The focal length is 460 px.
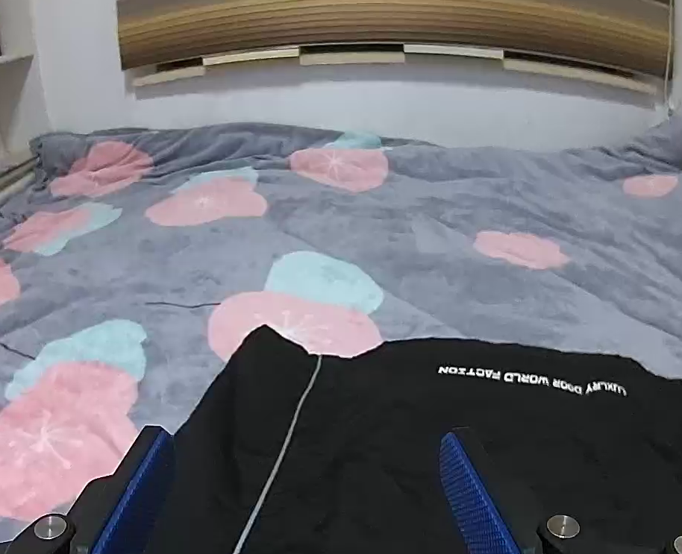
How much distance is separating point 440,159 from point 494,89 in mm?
246

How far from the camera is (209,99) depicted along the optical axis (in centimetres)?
105.5

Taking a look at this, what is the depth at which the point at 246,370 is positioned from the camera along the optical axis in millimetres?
380

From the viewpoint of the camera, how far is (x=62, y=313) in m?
0.548

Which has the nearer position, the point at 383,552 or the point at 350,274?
the point at 383,552

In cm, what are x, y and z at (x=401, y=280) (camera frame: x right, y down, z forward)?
(8.1, 0.5, 61.4)

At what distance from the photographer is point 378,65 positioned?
3.253ft

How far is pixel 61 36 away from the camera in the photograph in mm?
948

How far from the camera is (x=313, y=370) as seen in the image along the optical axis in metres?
0.389

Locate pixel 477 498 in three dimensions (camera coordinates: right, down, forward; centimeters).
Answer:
(2.9, 4.5, 8.4)

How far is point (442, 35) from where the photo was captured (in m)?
0.897

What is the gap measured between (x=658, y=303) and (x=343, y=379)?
1.586ft

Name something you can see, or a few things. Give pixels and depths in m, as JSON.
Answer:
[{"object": "black garment", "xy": [396, 511], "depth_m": 0.234}, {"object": "grey quilt", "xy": [396, 220], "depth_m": 0.766}]

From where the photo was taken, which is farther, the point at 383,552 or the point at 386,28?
the point at 386,28

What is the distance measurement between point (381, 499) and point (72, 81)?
127.1cm

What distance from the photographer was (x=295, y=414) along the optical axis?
33.1 cm

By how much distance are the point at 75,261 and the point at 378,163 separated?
0.629 metres

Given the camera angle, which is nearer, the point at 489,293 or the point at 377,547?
the point at 377,547
